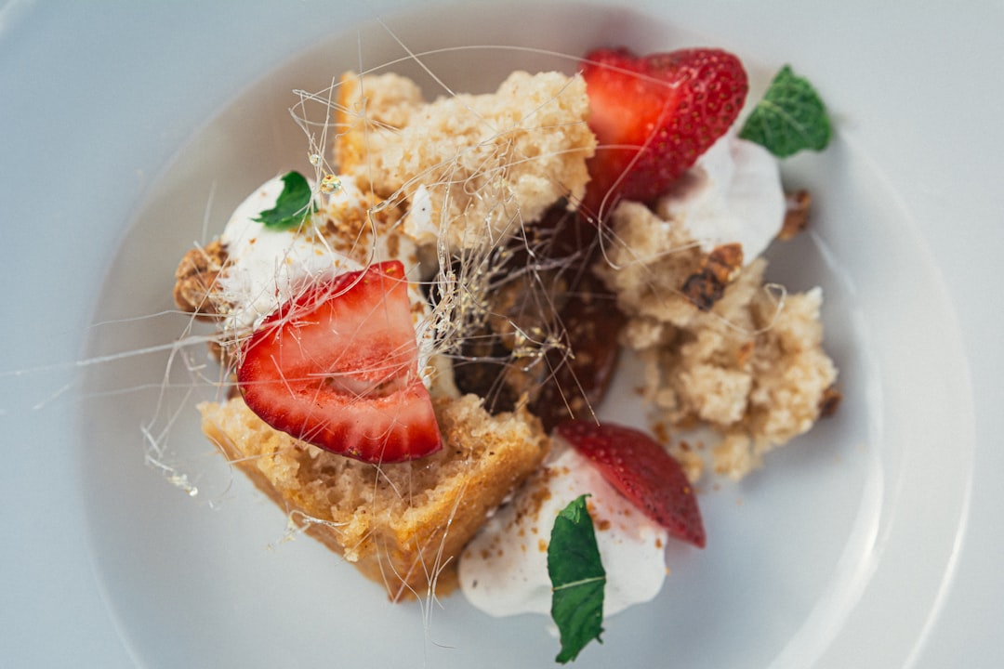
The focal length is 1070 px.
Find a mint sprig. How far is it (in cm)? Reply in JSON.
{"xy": [575, 579], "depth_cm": 20.7}
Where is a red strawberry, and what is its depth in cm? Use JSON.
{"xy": [343, 369], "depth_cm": 20.0}
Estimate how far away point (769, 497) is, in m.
0.25
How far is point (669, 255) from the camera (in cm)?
23.2
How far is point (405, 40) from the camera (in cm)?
23.3
